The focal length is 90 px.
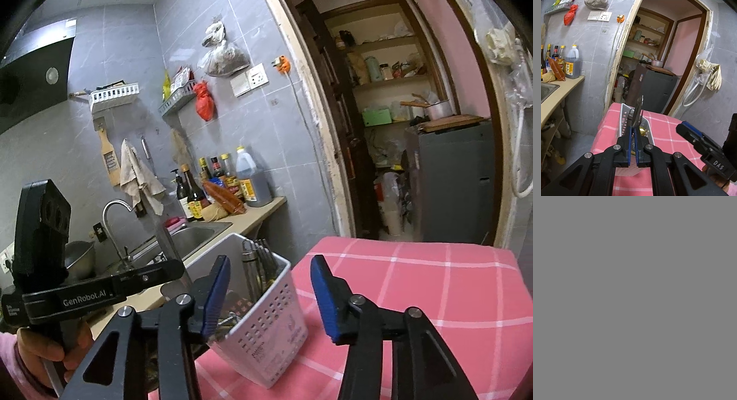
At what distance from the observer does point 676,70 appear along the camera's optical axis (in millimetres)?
1343

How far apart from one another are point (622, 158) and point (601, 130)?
0.282 m

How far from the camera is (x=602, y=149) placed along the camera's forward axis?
0.791ft

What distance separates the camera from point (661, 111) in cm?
146.3

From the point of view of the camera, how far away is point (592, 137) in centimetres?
97.8

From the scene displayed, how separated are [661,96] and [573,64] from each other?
3.796ft

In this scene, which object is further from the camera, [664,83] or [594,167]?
[664,83]

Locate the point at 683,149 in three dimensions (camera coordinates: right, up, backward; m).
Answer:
(0.204, -0.224, -0.335)

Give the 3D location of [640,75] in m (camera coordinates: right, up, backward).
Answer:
(0.024, 0.321, -1.263)

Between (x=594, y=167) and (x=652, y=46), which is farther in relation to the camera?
(x=652, y=46)

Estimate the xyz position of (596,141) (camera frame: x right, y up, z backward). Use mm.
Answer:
(-138, -144, -259)

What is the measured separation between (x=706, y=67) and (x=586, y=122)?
51.67 inches

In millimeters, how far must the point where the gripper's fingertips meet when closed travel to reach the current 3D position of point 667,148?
285

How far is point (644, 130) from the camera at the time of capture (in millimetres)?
216

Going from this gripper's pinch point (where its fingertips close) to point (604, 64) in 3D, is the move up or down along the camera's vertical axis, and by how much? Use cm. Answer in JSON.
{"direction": "up", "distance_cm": 30.5}

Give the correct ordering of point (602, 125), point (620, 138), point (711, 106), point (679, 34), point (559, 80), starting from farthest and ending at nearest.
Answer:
point (679, 34), point (711, 106), point (559, 80), point (602, 125), point (620, 138)

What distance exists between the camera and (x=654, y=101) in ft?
4.389

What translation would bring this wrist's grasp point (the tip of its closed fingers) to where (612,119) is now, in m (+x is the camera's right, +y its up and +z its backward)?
(-0.102, -0.044, -0.245)

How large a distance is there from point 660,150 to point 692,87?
2.993ft

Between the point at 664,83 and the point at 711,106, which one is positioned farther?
the point at 664,83

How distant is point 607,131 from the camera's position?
1.019 ft

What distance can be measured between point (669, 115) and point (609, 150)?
1.058 m

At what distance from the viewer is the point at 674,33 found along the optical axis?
1480 millimetres

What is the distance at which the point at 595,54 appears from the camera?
23.00 inches

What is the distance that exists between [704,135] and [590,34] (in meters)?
0.810

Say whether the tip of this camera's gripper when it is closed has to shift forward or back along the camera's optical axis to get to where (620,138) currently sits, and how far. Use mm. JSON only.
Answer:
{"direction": "back", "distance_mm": 35}

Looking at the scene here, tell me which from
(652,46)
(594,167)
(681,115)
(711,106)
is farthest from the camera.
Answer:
(652,46)
